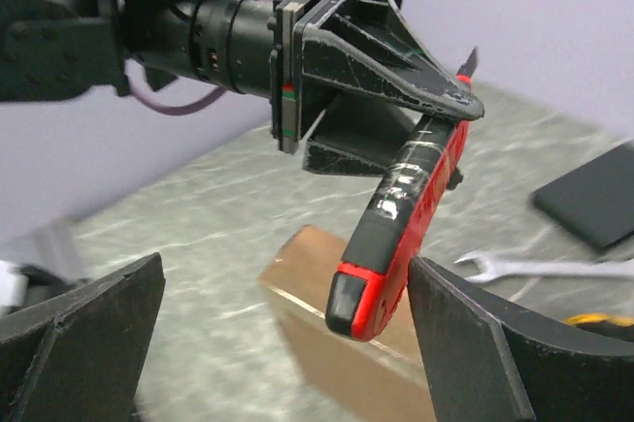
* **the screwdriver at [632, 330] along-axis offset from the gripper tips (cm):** 8.5
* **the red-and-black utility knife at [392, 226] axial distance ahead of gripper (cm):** 0.9
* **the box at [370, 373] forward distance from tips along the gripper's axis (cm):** 2.0
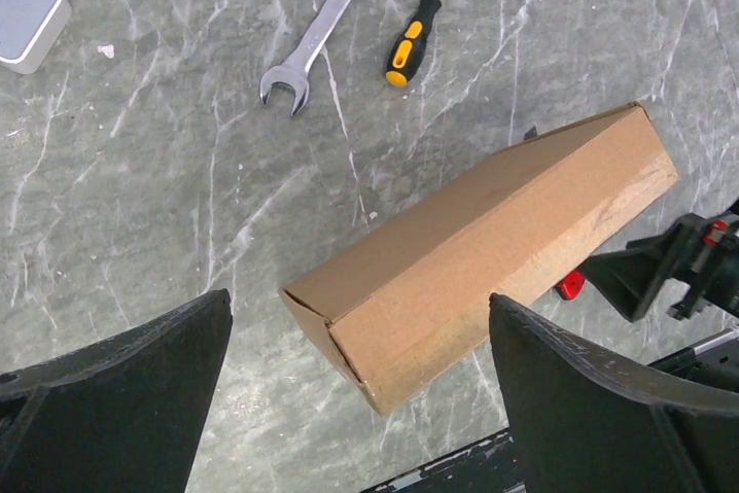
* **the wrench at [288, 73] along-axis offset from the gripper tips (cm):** 28.8
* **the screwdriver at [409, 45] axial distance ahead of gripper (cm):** 32.3
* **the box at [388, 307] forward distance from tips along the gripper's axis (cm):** 4.5
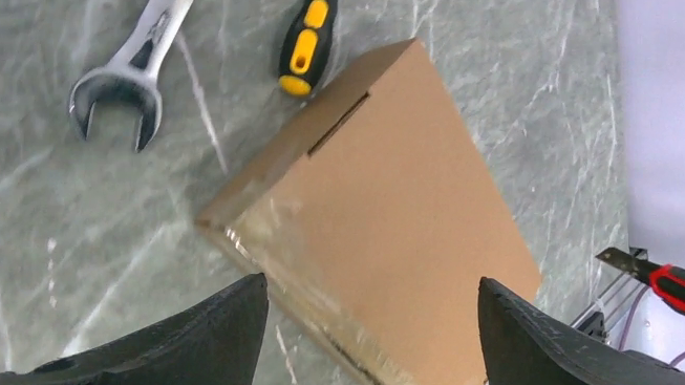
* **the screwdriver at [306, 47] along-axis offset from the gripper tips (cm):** 19.1
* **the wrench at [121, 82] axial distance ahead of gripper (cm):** 13.1
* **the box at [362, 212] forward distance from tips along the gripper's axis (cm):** 10.8
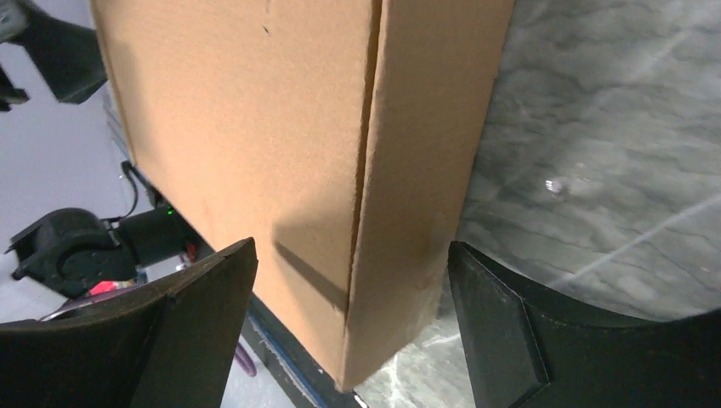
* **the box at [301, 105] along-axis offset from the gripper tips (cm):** 1.3
